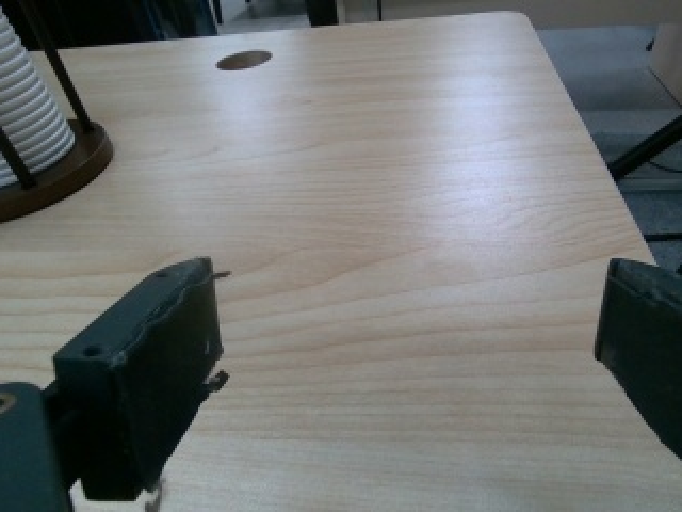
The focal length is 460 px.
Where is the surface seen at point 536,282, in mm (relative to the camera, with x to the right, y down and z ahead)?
(73, 10, 169)

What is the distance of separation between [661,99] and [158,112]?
1.911 meters

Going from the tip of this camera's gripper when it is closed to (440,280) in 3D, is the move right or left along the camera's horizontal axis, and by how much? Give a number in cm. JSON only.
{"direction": "right", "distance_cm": 2.3}

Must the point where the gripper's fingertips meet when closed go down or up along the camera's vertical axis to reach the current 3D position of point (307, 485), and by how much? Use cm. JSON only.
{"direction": "down", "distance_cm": 5.6}

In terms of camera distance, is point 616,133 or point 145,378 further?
point 616,133

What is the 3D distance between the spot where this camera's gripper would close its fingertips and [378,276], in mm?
72

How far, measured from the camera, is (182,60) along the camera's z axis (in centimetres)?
43.6

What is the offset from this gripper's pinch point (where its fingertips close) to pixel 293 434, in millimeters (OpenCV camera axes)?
(-30, 46, 27)

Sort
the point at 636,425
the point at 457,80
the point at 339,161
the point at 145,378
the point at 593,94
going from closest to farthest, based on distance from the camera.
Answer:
the point at 145,378 < the point at 636,425 < the point at 339,161 < the point at 457,80 < the point at 593,94

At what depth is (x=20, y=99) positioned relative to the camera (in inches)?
9.86

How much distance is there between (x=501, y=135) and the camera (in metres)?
0.256

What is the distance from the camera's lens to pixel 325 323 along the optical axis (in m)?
0.170

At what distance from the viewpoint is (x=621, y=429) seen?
12.3 centimetres

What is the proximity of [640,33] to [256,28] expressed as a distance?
219.3cm

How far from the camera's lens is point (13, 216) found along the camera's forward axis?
255 mm

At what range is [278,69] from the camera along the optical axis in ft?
1.269

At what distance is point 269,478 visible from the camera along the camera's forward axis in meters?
0.129

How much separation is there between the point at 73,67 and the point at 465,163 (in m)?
0.422

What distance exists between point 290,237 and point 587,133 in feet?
0.560

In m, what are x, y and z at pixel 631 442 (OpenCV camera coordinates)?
(0.079, 0.051, 0.120)

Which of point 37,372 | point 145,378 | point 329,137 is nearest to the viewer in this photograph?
point 145,378

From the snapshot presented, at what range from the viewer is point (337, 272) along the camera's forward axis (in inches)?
7.43

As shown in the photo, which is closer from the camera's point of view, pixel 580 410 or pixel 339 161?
pixel 580 410

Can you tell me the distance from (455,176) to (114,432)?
0.649 ft

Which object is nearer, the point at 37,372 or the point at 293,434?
the point at 293,434

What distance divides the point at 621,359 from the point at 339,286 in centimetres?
11.3

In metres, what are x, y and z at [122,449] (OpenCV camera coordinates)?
(-0.030, 0.027, 0.066)
